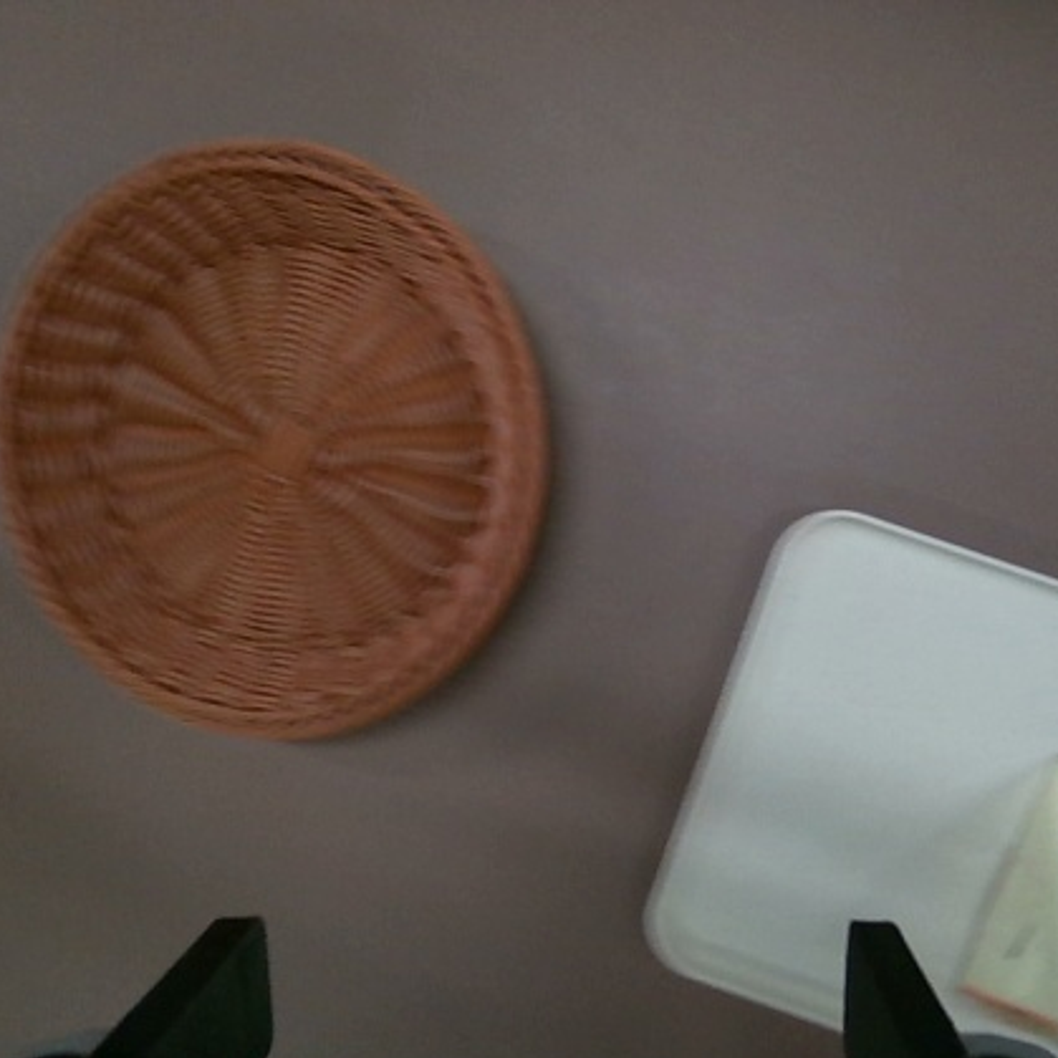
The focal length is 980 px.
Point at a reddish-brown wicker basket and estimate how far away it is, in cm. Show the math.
Location: (268, 427)
Edges: (268, 145), (268, 736)
Span in the image = 736 - 145 = 591 px
True span ~ 29.1 cm
Depth = focal length * true span / span in the image = 980 * 29.1 / 591 = 48.3 cm
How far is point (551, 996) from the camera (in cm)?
55.1
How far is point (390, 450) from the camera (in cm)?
52.1
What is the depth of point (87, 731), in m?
0.57
